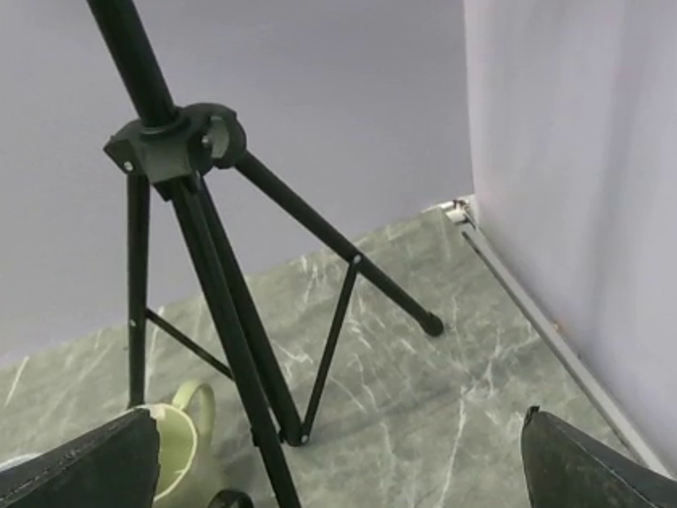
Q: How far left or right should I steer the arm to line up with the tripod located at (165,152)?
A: Close to 9.0 centimetres to the left.
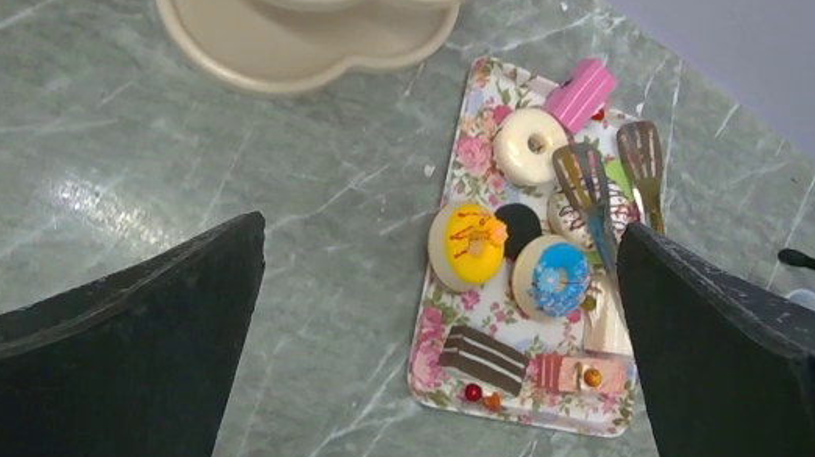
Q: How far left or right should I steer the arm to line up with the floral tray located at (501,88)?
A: Close to 3.7 centimetres to the right.
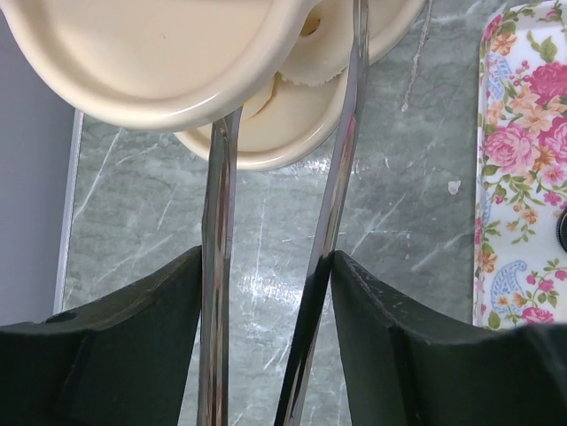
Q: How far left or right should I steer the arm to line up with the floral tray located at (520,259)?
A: Close to 17.4 centimetres to the right.
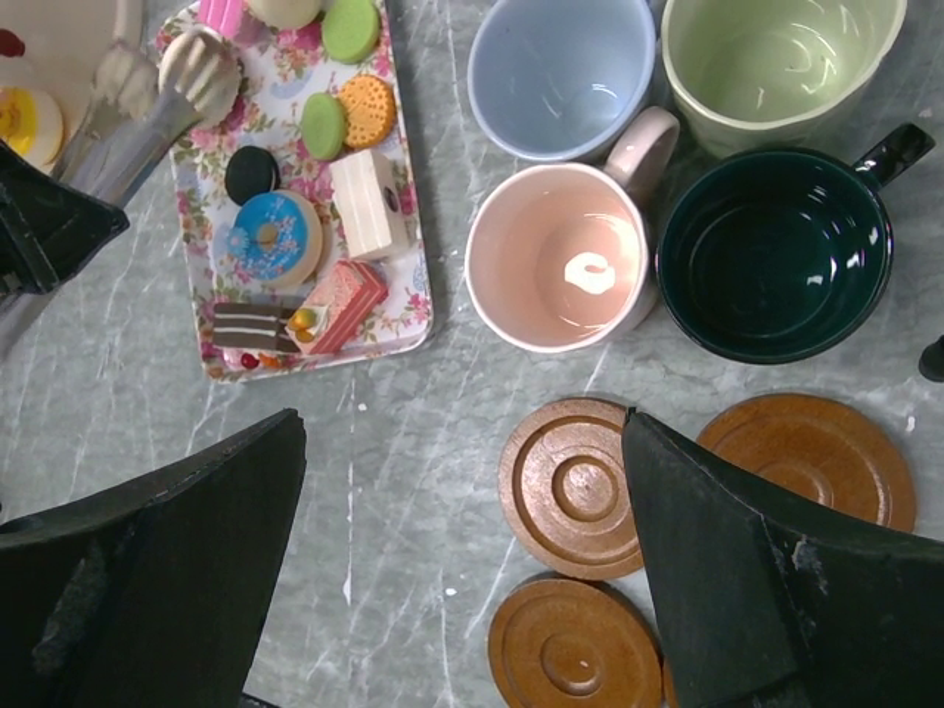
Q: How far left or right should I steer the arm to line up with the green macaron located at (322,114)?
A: Close to 10.7 centimetres to the left.
